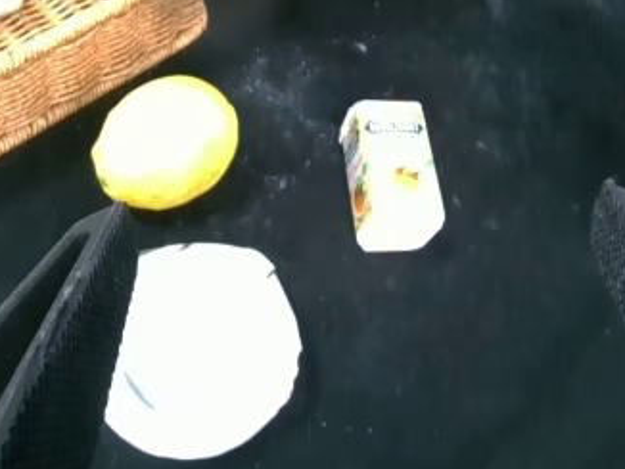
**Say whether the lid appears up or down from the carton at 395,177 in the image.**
down

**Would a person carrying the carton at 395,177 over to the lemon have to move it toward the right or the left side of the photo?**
left

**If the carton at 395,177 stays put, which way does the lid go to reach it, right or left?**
right

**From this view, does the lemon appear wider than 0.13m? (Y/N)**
N

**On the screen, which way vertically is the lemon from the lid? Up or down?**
up

